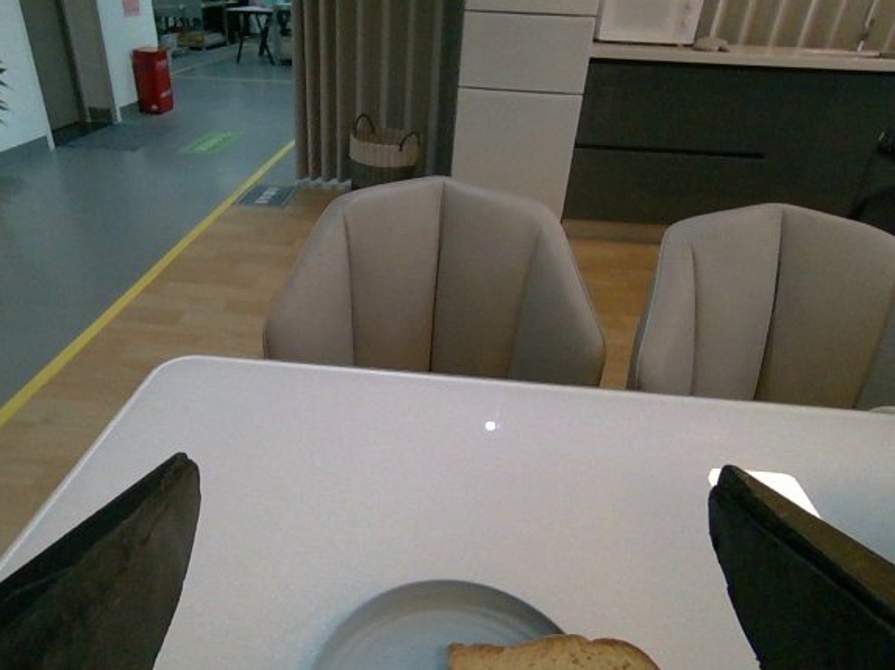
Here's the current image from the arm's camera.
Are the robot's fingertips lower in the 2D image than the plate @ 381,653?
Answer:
no
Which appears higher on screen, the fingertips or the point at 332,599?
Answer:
the fingertips
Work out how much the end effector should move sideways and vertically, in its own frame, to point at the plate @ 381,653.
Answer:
left: 0.7 inches, down: 13.3 inches
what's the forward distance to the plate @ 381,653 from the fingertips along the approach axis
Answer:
7.7 inches
